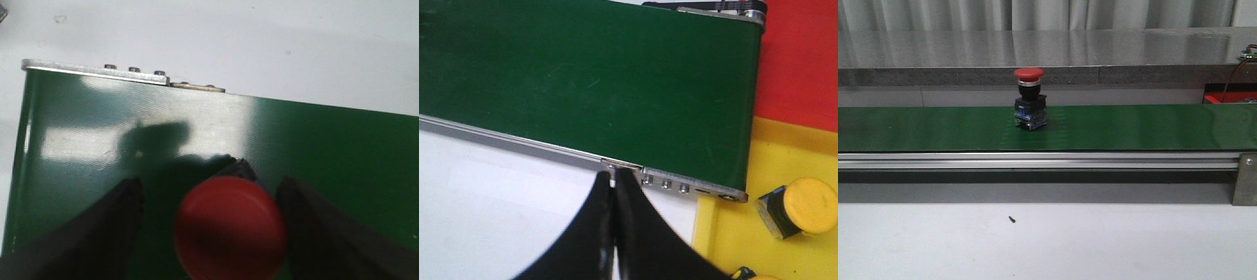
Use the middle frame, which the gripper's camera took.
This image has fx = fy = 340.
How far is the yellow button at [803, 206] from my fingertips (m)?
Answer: 0.19
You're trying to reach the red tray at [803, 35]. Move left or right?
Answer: right
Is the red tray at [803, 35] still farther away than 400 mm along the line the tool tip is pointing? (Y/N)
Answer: N
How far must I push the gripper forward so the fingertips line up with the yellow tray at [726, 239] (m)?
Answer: 0.15
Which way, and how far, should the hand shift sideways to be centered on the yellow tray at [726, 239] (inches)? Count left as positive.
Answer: -4
